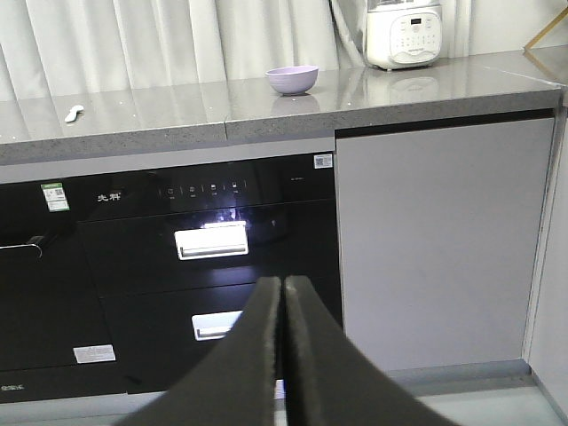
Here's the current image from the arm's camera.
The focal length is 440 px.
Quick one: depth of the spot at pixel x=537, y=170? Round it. 96 cm
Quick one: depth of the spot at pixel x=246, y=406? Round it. 6 cm
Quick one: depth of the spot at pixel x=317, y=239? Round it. 103 cm
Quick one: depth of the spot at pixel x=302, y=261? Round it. 106 cm
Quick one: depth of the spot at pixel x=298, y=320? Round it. 9 cm
